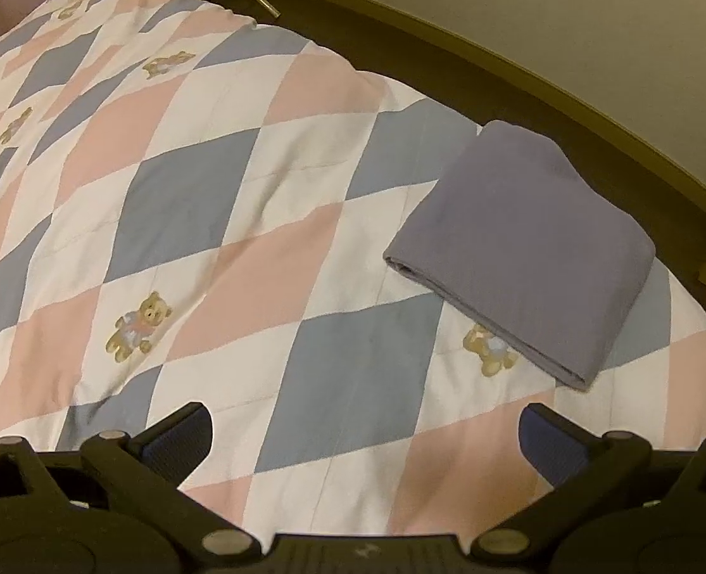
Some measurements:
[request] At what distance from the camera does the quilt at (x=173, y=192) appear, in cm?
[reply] The estimated depth of the quilt at (x=173, y=192) from the camera is 46.9 cm.
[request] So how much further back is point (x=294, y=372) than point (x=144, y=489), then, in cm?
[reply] In this image, point (x=294, y=372) is behind point (x=144, y=489) by roughly 32.4 cm.
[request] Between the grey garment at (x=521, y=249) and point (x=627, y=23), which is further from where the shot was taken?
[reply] Checking point (x=627, y=23) against the grey garment at (x=521, y=249), the farther from the camera turns out to be point (x=627, y=23).
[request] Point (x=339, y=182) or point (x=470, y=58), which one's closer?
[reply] When point (x=470, y=58) and point (x=339, y=182) are compared by distance to the camera, the closer is point (x=339, y=182).
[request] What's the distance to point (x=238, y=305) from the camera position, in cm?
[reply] In this image, the depth of point (x=238, y=305) is roughly 43.5 cm.
